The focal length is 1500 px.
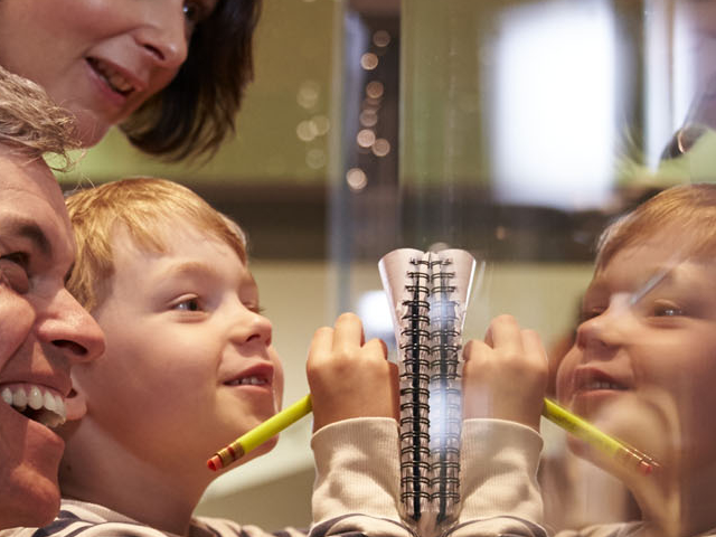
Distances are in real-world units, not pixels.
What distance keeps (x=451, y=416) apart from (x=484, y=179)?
0.12m

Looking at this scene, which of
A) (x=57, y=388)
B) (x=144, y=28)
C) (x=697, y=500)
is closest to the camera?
(x=697, y=500)

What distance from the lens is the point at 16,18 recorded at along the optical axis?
124 cm

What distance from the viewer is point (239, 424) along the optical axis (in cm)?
92

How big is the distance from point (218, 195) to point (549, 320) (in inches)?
34.1

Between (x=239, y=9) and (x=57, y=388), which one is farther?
(x=239, y=9)

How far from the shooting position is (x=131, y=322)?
0.96 m

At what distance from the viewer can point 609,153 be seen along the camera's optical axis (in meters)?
0.66

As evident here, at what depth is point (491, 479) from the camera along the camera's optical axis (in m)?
0.73

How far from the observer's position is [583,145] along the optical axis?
675 millimetres

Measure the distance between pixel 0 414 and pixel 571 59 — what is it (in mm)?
391

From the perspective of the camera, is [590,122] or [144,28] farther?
[144,28]

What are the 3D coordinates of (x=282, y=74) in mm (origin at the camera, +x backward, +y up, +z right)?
(-1830, 237, -93)

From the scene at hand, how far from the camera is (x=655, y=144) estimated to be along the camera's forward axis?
635 millimetres

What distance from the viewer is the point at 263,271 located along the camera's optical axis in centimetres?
112

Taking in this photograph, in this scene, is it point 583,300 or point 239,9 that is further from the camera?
point 239,9

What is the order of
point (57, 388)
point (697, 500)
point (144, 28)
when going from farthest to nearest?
point (144, 28), point (57, 388), point (697, 500)

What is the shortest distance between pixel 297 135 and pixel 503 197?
1.64 metres

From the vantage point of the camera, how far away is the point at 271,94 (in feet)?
6.19

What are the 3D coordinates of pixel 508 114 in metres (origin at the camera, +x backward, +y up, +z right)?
(-0.74, 0.08, 0.07)

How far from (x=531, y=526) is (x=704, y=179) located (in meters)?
0.20

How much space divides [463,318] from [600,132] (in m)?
0.15

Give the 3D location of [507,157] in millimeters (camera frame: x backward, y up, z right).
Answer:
(-741, 55, 73)
